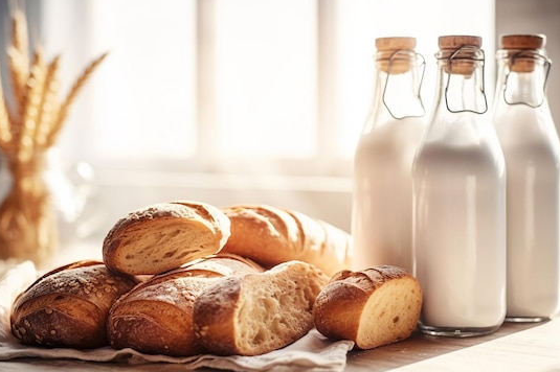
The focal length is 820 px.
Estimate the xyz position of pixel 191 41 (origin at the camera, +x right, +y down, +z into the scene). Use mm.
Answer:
(-282, -460, 2608)

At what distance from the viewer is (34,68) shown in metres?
1.61

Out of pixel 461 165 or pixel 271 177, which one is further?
pixel 271 177

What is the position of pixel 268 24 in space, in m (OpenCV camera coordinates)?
(-0.03, -0.48, 2.41)

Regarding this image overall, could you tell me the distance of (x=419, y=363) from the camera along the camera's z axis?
876mm

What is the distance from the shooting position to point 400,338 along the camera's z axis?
989 millimetres

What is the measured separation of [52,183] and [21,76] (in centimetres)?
22

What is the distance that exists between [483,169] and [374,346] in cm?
25

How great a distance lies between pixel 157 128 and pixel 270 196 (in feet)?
2.15

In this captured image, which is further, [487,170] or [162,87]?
[162,87]

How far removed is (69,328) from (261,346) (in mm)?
224

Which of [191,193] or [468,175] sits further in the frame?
[191,193]

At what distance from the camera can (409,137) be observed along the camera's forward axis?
3.54 feet

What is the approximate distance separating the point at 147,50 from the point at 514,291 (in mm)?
1881

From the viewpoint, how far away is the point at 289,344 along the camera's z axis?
37.2 inches

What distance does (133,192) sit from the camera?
8.10 ft

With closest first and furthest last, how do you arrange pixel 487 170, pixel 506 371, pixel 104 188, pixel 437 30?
pixel 506 371 → pixel 487 170 → pixel 437 30 → pixel 104 188

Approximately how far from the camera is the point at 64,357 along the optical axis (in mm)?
923

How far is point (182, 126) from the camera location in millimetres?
2644

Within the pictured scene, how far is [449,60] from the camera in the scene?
1.00 metres

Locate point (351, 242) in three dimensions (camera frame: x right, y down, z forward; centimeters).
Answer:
(11, 9, 130)

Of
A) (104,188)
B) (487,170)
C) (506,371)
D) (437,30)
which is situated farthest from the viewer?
(104,188)

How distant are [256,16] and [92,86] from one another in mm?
673
